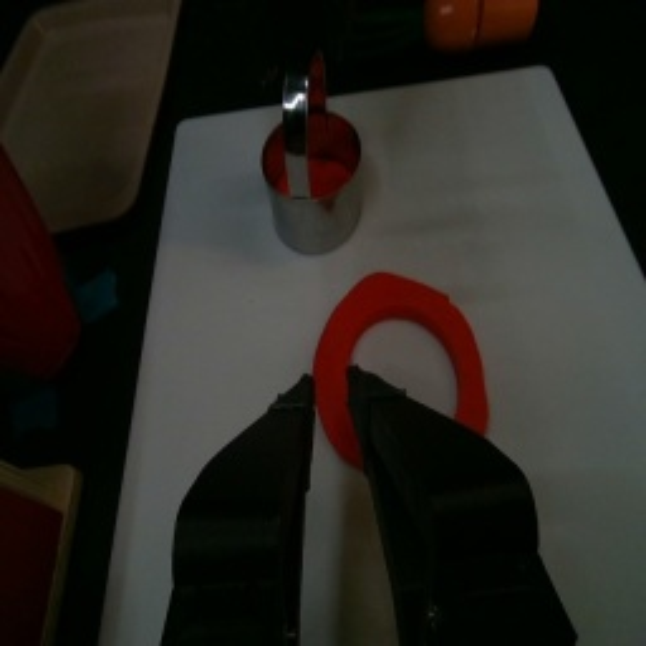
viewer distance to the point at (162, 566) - 17.3 centimeters
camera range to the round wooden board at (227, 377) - Not in this picture
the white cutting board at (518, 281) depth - 20.8 centimeters
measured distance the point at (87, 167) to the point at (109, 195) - 3.4 centimeters
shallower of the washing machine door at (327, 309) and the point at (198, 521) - No washing machine door in view
